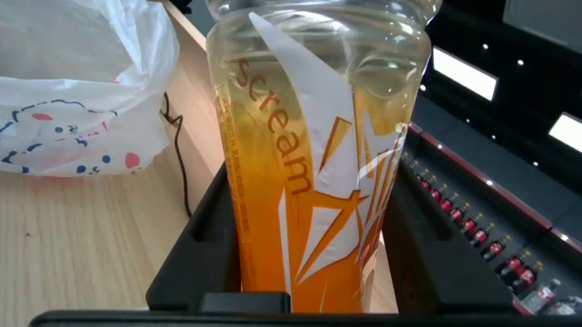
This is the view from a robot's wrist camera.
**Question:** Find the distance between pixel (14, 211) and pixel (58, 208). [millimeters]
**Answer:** Approx. 27 millimeters

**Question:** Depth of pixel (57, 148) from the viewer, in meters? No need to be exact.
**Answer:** Approx. 0.22 meters

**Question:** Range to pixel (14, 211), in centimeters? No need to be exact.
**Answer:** Approx. 17 centimeters

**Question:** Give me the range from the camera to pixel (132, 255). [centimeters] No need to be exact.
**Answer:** Approx. 22 centimeters

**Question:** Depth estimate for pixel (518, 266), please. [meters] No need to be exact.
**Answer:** Approx. 1.41 meters

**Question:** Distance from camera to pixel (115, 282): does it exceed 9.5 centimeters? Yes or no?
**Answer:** Yes

